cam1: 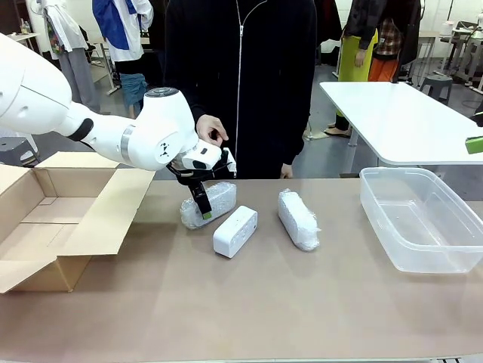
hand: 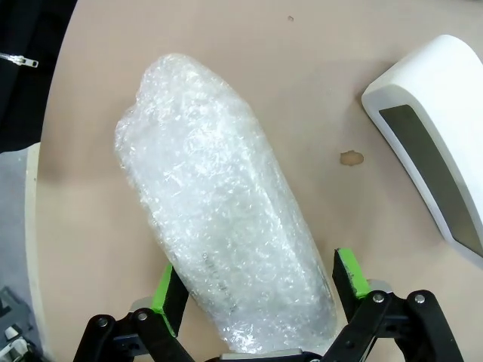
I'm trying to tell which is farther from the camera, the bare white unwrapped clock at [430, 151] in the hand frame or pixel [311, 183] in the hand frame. Pixel [311, 183] in the hand frame
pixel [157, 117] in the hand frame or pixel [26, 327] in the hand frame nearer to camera Pixel [157, 117] in the hand frame
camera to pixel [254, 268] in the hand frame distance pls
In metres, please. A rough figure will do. 0.10 metres
